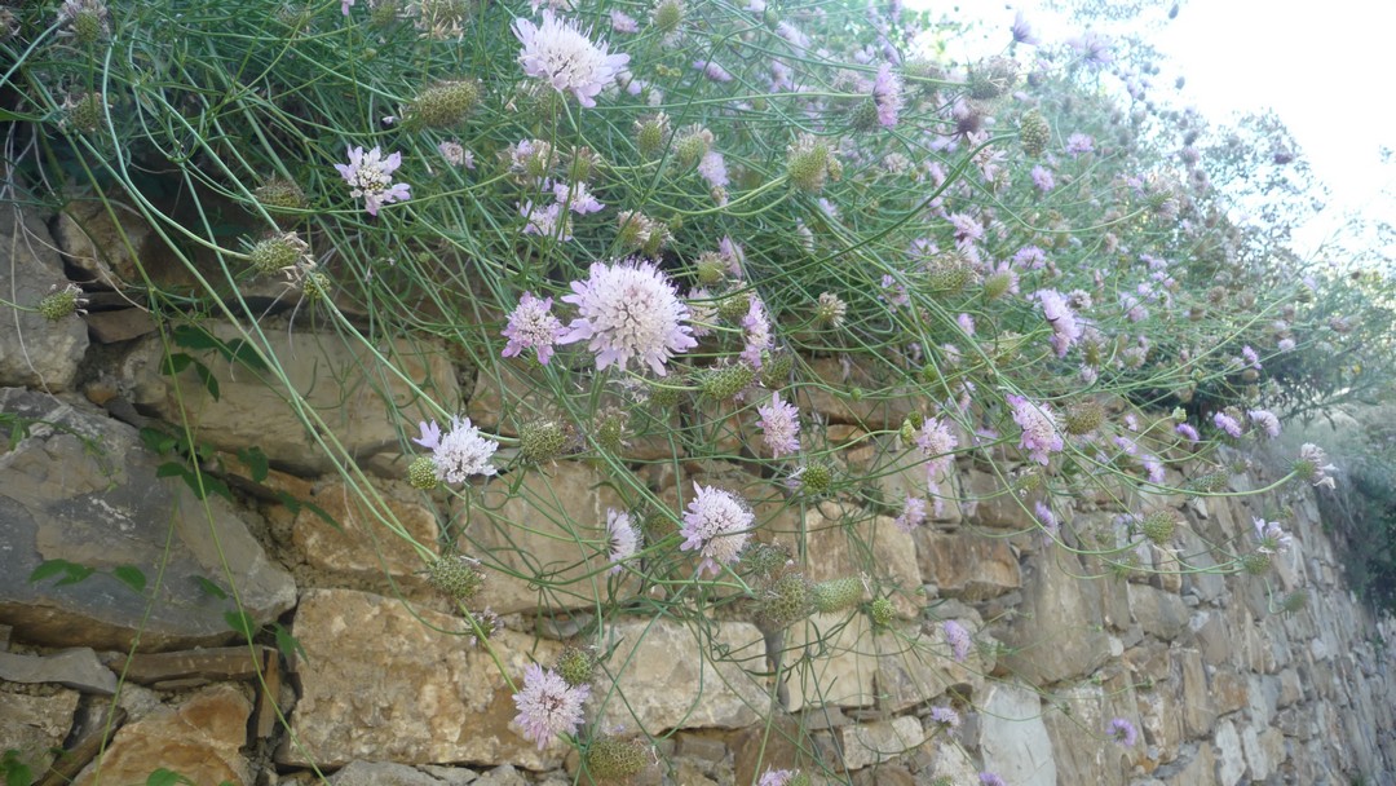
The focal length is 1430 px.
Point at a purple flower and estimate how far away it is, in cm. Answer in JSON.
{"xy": [628, 316], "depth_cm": 39.7}
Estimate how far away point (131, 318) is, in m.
0.445
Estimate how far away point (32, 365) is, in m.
0.419
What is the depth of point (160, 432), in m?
0.441
